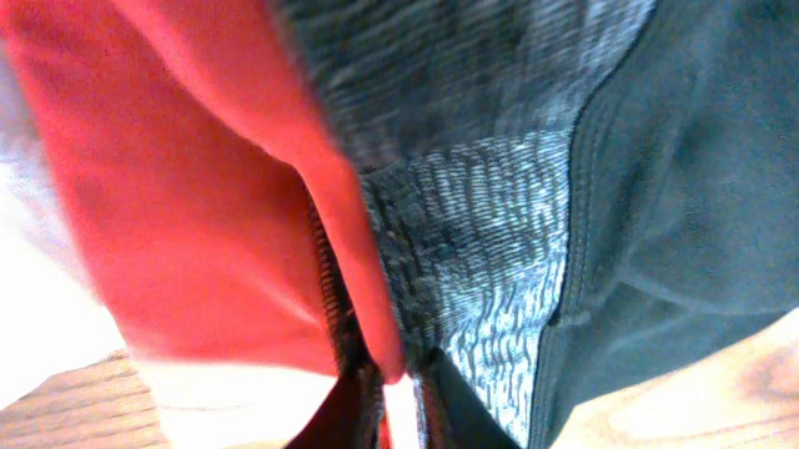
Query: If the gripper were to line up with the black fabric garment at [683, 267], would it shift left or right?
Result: Easy: right.
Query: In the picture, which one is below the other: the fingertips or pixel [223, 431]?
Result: In the picture, pixel [223, 431] is below the fingertips.
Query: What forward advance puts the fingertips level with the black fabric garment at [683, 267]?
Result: Around 5.8 centimetres forward.
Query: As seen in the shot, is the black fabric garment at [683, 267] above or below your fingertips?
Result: In the shot, the black fabric garment at [683, 267] is above the fingertips.
